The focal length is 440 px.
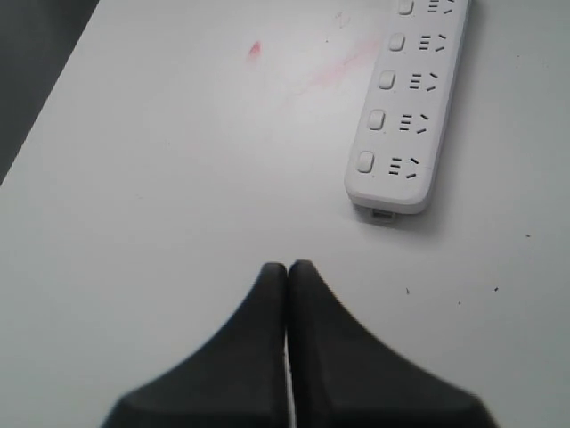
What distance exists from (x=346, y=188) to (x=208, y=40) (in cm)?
28.7

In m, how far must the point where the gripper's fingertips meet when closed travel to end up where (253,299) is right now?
0.028

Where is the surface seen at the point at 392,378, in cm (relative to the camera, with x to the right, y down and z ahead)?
(1.6, 2.6, 6.3)

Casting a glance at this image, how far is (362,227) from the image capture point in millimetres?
388

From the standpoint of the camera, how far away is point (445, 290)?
34.6 cm

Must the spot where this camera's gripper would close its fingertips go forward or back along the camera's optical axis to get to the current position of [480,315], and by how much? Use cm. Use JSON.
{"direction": "forward", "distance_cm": 21.2}

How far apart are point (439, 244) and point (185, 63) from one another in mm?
369

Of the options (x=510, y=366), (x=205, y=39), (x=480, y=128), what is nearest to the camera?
(x=510, y=366)

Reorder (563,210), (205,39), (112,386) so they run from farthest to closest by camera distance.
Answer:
(205,39) > (112,386) > (563,210)

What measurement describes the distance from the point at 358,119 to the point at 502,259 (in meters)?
0.180

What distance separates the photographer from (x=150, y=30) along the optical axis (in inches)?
23.23

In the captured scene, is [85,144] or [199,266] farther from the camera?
[85,144]

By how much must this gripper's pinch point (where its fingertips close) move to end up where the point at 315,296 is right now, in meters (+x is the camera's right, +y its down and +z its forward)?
(0.005, -0.010, -0.025)

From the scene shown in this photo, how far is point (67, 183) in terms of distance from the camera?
53.8 cm

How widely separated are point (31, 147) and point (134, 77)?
168 mm

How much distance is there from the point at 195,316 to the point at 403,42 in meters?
0.321

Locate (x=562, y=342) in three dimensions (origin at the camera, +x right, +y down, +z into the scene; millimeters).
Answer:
(194, 104, 308)

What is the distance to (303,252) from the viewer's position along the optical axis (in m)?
0.398

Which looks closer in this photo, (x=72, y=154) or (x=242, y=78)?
(x=242, y=78)

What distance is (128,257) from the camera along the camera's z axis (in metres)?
0.464

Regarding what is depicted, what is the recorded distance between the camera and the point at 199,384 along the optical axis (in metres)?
0.062

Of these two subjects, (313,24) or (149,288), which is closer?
(149,288)

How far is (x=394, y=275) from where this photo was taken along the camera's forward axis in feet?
1.194

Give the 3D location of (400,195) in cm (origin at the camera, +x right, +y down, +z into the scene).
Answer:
(9.5, 0.1, 35.7)

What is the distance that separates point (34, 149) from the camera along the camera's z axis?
1.911 ft

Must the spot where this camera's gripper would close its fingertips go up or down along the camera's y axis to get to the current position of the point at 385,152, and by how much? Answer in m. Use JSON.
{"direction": "up", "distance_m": 0.067}

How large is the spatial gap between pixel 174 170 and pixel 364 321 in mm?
261
